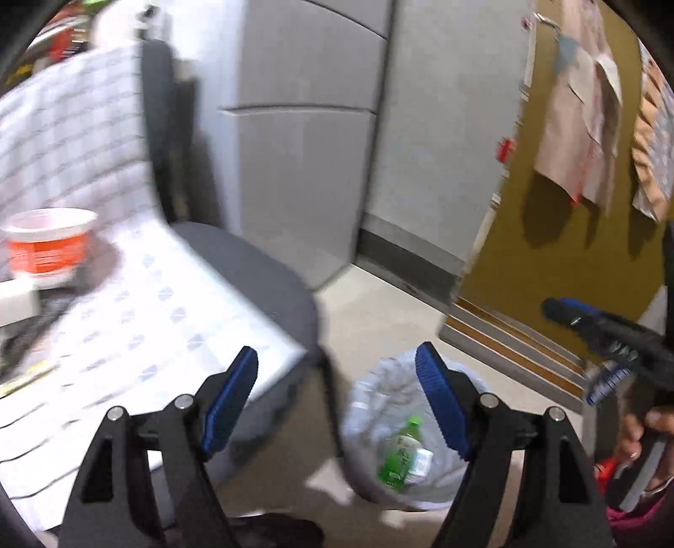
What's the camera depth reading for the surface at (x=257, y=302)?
Roughly 21.4 cm

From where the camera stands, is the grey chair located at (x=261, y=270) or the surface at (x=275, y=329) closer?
The surface at (x=275, y=329)

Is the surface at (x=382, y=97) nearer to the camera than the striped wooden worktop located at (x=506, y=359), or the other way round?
Not in this picture

